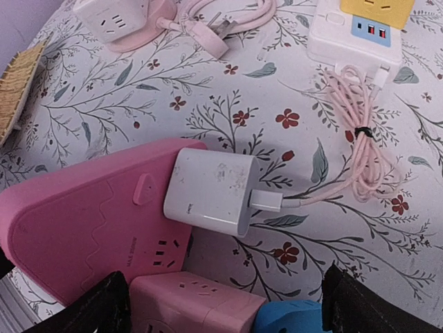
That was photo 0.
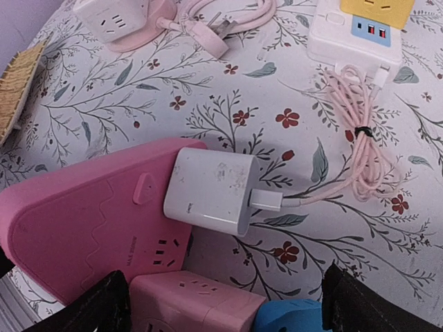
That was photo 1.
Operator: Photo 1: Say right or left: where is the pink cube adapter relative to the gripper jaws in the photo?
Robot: Left
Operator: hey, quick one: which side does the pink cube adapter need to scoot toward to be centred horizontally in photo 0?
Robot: Right
